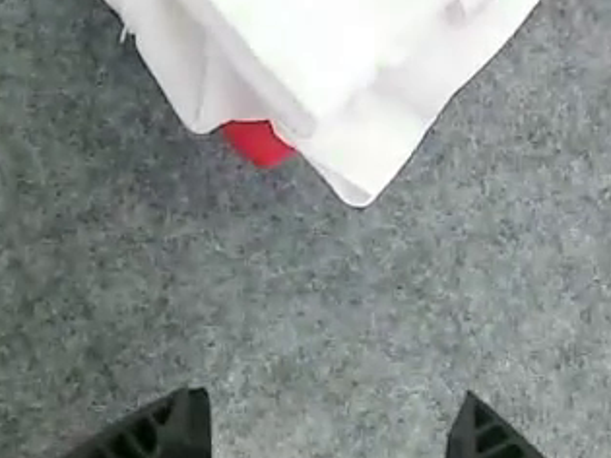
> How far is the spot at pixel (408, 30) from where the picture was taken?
~6.3 inches.
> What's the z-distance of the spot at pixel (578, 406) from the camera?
~9.3 inches.
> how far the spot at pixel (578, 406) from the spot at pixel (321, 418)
~2.9 inches.
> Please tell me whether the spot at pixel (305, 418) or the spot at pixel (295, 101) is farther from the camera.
The spot at pixel (305, 418).
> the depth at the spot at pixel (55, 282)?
~8.2 inches.
